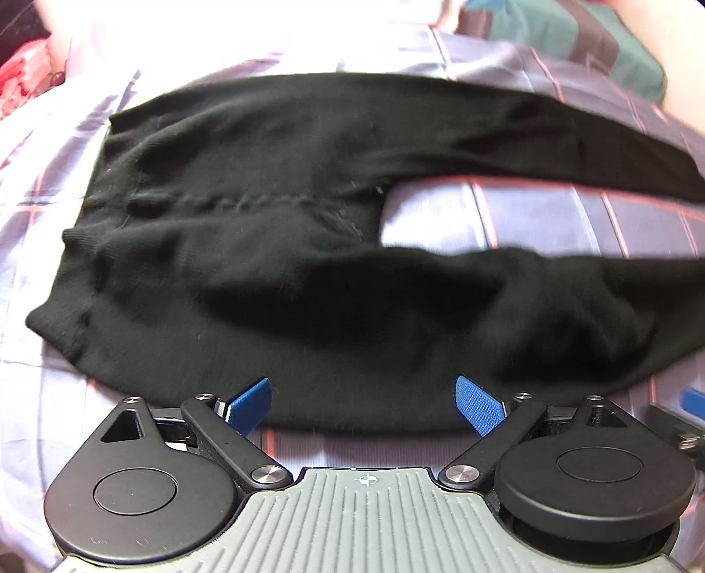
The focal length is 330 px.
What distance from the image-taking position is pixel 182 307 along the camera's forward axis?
0.21 meters

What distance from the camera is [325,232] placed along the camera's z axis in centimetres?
22.1

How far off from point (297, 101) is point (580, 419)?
1.085 ft

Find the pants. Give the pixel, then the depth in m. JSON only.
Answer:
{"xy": [309, 265], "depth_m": 0.208}

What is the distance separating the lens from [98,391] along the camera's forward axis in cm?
18.0

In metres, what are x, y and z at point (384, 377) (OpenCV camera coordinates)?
(0.012, 0.047, 0.196)

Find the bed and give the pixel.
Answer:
(27, 397)

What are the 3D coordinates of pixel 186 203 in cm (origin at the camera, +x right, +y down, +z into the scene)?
(-14.9, -8.0, 23.7)

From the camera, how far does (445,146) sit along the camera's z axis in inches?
10.43

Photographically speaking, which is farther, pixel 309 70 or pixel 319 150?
pixel 309 70

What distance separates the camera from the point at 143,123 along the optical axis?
260 mm

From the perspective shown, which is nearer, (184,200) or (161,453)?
(161,453)

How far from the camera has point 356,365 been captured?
0.20 meters

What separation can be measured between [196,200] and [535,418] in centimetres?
27.1

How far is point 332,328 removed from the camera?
0.20 m

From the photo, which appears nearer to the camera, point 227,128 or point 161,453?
point 161,453

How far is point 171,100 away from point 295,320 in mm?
296

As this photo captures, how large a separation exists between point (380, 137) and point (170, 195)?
0.19m

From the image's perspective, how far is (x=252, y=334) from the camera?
203 millimetres
